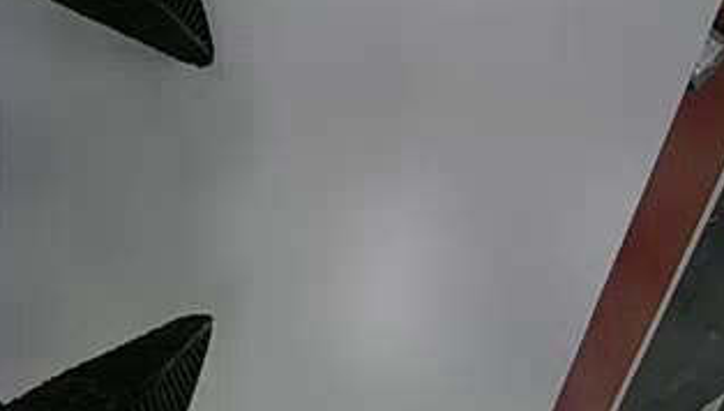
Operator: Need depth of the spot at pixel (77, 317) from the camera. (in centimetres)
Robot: 28.0 centimetres, roughly.
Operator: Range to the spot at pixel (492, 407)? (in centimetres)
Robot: 45.6 centimetres, roughly.
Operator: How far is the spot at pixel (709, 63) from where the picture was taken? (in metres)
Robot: Roughly 1.596 metres from the viewpoint.
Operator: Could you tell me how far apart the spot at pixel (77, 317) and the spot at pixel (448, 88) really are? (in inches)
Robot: Roughly 9.4 inches in a straight line.
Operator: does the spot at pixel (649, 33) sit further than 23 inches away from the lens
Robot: no
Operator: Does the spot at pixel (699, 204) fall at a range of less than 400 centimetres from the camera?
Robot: yes
